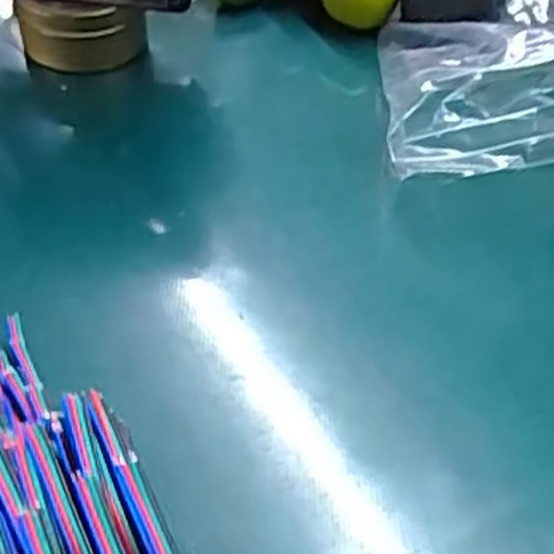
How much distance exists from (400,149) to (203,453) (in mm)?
189

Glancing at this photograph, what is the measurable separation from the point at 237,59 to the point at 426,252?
7.78 inches

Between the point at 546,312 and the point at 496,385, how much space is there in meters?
0.048

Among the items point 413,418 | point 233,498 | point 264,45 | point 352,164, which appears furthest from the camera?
point 264,45

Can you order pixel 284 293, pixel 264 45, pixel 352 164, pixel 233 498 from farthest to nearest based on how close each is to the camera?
pixel 264 45
pixel 352 164
pixel 284 293
pixel 233 498

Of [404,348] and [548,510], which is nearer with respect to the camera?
[548,510]

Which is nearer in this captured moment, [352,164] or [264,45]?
[352,164]

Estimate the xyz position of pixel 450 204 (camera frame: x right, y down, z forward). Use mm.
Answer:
(77, -32, 384)

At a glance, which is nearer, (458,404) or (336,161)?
(458,404)

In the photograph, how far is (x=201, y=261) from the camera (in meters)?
0.355

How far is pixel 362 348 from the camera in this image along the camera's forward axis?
32.7cm

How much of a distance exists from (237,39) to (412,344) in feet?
0.781

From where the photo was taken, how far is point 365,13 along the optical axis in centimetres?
47.9

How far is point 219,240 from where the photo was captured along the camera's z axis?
0.364 m

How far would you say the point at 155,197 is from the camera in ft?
1.221

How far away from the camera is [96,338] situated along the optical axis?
0.323 metres

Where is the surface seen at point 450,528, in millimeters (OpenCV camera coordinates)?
(56, 81, 269)

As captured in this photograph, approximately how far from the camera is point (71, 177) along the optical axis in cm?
38.6

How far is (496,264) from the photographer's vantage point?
0.361 meters

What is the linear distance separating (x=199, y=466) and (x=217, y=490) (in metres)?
0.011

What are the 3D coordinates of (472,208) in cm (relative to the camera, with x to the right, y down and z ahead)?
(8.6, -3.0, 38.3)

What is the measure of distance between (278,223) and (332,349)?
70mm

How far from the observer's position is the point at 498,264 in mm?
361
